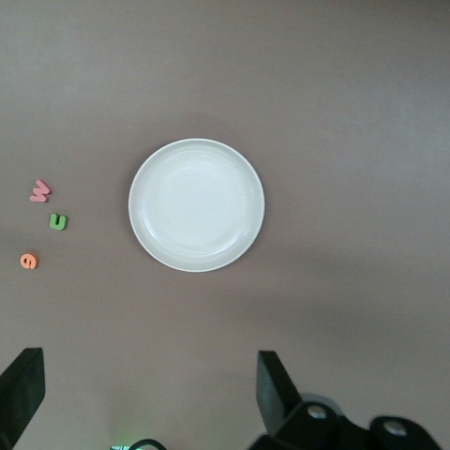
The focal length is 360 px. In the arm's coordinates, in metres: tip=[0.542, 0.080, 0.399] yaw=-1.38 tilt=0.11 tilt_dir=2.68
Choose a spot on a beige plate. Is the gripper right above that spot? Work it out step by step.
Beige plate: at (196, 204)
Where the gripper would land: (185, 213)
Offset right in the picture ≈ 0.018 m
Offset up in the picture ≈ 0.013 m
Picture right, in the arm's axes = (cos(yaw), sin(yaw)) = (cos(-1.38), sin(-1.38)) = (0.190, -0.982)
Picture up, in the arm's axes = (-sin(yaw), cos(yaw)) = (0.982, 0.190)
Move = offset right × picture right + offset up × picture up = 0.018 × (0.190, -0.982) + 0.013 × (0.982, 0.190) = (0.016, -0.015) m
Target = tip + move = (0.542, 0.080) + (0.016, -0.015) = (0.558, 0.065) m
Distance to move = √(0.016² + (-0.015)²) = 0.022 m
Lined up (within 0.02 m)? 0.022 ≥ 0.02, so no
